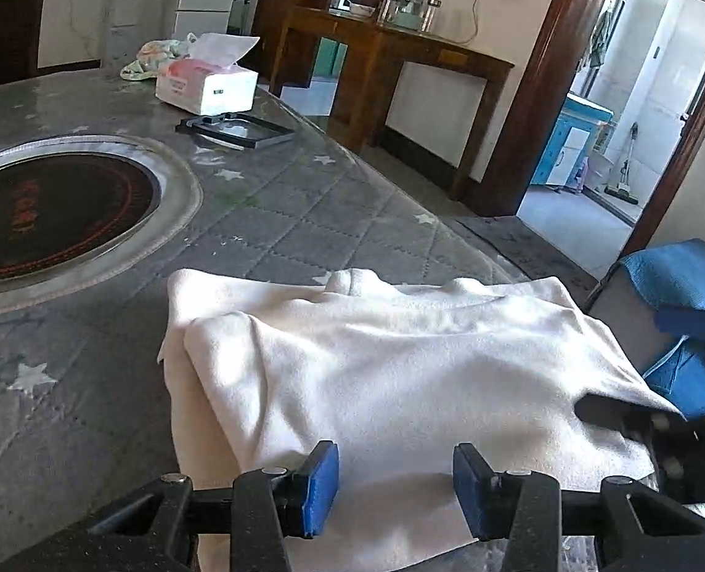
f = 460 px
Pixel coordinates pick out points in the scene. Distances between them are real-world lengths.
If I drew a straight line from point 250,327 to point 560,290, how long would it be? Answer in a sentence.
I'd say 23.5 centimeters.

Depth check: which is nearer the camera, point 560,290 or point 598,162? Answer in a sentence.
The nearer one is point 560,290.

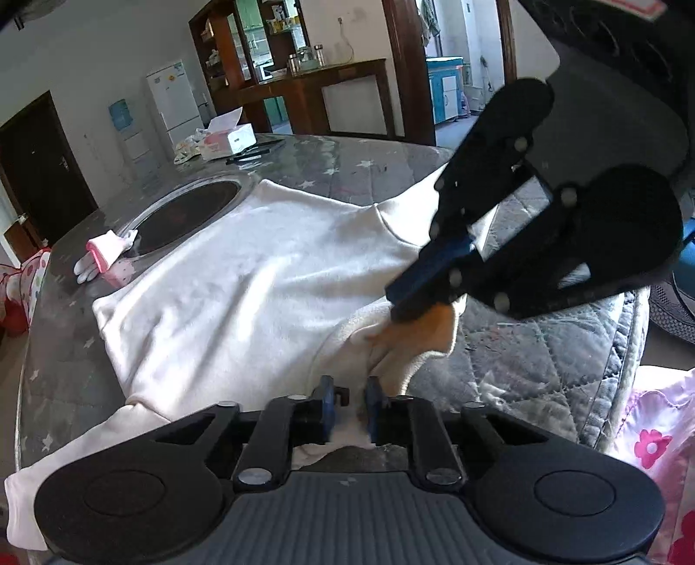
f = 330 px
If I drew a straight line from point 580,155 to point 106,188, how long would it be? Answer in a sentence.
I'd say 470.5 centimeters.

Depth check: which is nearer the camera, point 580,155 or point 106,188? Answer in a sentence.
The nearer one is point 580,155.

